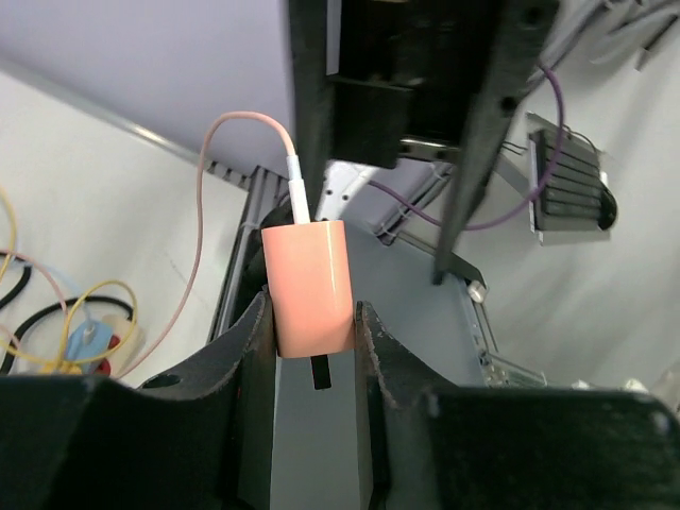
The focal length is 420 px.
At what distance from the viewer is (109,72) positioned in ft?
2.253

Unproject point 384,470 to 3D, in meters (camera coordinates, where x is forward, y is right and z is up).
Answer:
(0.060, 0.007, -0.031)

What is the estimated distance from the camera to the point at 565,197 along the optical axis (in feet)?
2.164

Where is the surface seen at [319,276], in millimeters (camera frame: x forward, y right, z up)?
(131, -6, -6)

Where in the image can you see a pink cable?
(199, 214)

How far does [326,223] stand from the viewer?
13.1cm

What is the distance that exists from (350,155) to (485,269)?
0.959m

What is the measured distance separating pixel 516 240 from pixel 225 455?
1.098 m

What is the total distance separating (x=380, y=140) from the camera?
0.226 m

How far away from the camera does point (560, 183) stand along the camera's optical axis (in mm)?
643

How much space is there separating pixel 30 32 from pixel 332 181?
554 millimetres

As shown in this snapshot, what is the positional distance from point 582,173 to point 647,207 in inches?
15.67

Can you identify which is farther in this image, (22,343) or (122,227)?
(122,227)

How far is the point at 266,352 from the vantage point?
3.78 inches

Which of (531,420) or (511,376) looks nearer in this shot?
(531,420)

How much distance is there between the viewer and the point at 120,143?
0.648m

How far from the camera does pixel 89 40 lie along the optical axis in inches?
25.66

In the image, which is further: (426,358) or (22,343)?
(426,358)
